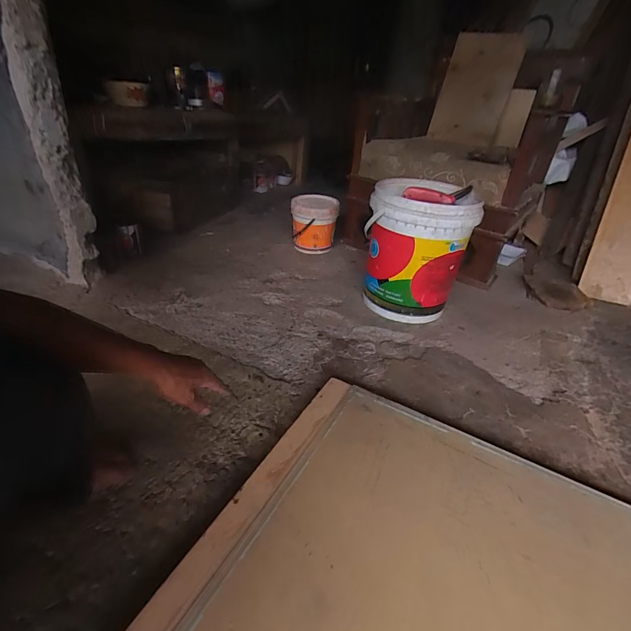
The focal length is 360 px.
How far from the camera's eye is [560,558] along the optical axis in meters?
0.520

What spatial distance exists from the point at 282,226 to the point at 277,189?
78.9 centimetres

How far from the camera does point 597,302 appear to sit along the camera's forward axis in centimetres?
127.8

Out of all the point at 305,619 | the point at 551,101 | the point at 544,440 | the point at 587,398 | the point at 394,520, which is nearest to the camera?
the point at 305,619

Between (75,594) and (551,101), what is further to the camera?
(551,101)

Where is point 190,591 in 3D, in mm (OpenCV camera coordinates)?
(-157, 346, 452)

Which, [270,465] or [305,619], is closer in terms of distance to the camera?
[305,619]

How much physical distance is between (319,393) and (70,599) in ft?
1.597

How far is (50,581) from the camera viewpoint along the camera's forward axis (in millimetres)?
493

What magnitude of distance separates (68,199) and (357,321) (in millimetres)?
881

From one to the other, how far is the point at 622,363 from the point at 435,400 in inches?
24.42

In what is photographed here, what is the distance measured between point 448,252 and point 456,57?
3.822 feet

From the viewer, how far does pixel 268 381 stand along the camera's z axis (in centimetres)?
84.1

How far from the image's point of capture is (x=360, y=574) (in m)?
0.487

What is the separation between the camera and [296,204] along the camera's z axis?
1.440 meters

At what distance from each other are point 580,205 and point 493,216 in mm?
685

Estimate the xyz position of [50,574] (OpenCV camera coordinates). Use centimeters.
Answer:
(-36.6, 35.8, 49.9)

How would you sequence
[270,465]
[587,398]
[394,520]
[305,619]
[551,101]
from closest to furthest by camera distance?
[305,619], [394,520], [270,465], [587,398], [551,101]

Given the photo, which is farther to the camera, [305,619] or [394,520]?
[394,520]

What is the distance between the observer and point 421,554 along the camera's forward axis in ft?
1.684

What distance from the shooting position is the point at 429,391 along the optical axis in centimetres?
85.7

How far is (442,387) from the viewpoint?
869 mm

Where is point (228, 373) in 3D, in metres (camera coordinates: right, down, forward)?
(-0.207, 0.138, 0.854)
